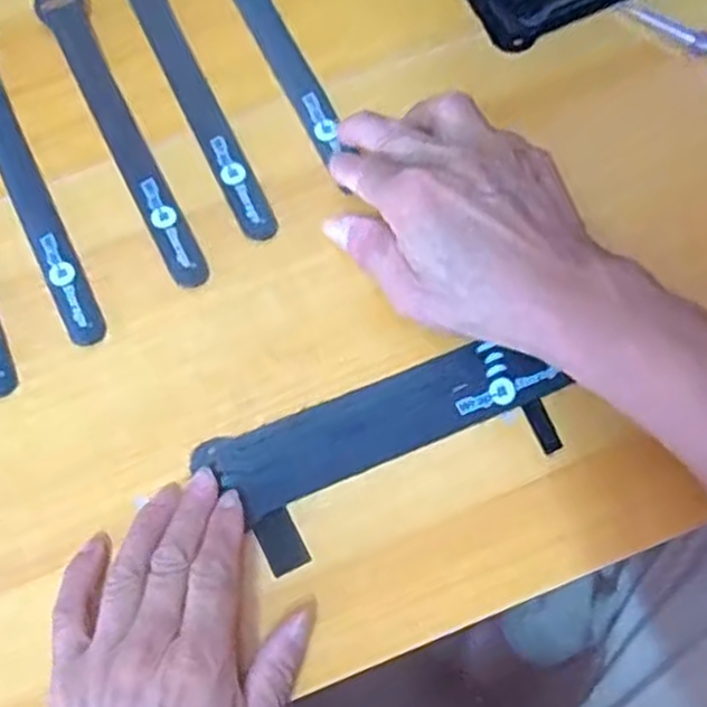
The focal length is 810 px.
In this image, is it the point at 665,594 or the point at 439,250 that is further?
the point at 665,594

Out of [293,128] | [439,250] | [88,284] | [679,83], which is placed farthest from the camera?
[679,83]

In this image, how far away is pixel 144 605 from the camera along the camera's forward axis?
1.097 feet

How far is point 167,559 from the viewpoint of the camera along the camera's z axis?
0.345m

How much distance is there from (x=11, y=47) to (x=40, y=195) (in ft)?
0.313

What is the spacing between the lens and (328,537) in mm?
378

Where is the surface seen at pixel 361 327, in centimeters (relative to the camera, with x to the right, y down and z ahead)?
(0.3, -1.1, 42.3)

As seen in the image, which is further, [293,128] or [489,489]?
[293,128]

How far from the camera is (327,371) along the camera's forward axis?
413 mm

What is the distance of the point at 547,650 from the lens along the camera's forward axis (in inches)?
26.29

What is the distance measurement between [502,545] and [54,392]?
0.234 m

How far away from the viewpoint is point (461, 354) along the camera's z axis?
0.422 m

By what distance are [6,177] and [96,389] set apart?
0.435ft

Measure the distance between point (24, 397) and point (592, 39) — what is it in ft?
1.270

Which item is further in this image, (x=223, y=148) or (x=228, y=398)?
(x=223, y=148)

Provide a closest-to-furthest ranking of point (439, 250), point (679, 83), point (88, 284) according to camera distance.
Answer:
1. point (439, 250)
2. point (88, 284)
3. point (679, 83)

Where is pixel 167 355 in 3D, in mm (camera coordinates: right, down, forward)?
(-95, 2, 413)

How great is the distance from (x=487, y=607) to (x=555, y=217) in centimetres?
17.8

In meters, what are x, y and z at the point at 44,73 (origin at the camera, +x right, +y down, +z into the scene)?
(-0.174, -0.153, 0.473)

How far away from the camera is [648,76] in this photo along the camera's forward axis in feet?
1.723

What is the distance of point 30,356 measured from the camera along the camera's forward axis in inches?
16.09

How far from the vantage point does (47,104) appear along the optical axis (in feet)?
1.527

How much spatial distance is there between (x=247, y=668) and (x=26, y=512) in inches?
5.27
